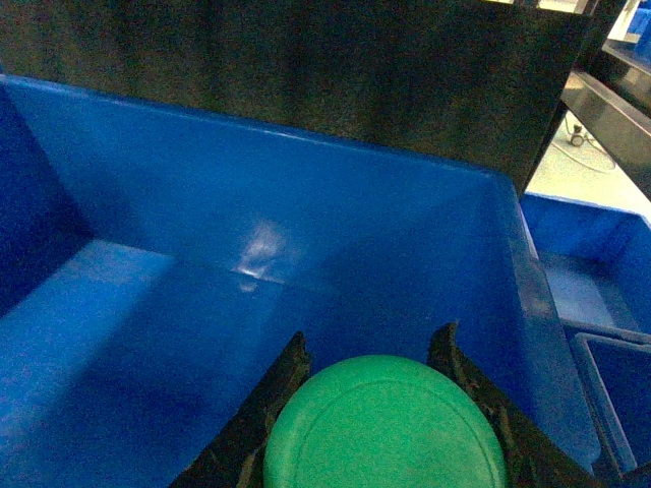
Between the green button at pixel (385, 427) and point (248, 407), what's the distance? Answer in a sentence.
The straight-line distance between the green button at pixel (385, 427) and point (248, 407) is 2.3 centimeters.

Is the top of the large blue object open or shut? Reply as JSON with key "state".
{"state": "open"}

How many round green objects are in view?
There is one round green object in view.

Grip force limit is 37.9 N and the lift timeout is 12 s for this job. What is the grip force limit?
The grip force limit is 37.9 N.

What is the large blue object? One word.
Bin

